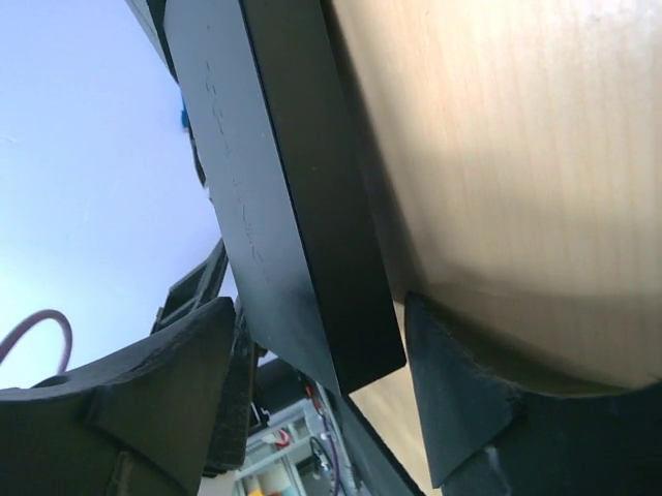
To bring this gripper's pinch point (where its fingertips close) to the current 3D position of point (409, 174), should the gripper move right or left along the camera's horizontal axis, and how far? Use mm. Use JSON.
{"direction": "right", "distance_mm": 28}

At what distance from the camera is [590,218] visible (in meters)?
0.07

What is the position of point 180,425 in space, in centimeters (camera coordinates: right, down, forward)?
(-3.7, 4.2, 9.7)

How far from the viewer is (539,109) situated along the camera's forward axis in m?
0.07

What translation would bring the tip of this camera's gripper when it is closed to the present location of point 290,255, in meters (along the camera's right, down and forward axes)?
(-0.008, -0.018, -0.025)

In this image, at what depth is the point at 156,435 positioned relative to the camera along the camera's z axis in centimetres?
8.4

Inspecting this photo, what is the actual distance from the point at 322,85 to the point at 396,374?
0.15 m

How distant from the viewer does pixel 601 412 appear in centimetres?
4.4

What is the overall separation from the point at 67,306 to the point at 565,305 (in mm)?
766

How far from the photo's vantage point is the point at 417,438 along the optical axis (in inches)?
8.55

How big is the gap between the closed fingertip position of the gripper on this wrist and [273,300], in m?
0.02

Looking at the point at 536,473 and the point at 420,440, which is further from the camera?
the point at 420,440

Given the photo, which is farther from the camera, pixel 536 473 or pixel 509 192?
pixel 509 192

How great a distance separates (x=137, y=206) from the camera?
0.67m

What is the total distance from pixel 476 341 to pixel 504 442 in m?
0.04

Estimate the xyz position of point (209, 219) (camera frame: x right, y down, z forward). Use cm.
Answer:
(-21.6, -5.5, 71.6)

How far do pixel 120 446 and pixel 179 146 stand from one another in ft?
2.19

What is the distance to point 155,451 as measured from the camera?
8.4cm

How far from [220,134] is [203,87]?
0.02 m

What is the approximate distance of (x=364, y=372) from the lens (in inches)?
4.89

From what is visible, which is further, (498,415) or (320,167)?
(320,167)

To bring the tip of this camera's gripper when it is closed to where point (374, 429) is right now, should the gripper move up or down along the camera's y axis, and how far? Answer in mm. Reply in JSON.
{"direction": "down", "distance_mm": 118}

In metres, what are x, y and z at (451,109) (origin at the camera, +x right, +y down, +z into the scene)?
(0.027, -0.032, 0.092)

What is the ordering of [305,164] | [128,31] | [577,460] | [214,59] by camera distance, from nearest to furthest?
[577,460] → [305,164] → [214,59] → [128,31]

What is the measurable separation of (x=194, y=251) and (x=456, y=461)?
69.0 cm

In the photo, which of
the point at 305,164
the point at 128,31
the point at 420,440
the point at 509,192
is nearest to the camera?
the point at 509,192

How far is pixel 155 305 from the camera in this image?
28.35 inches
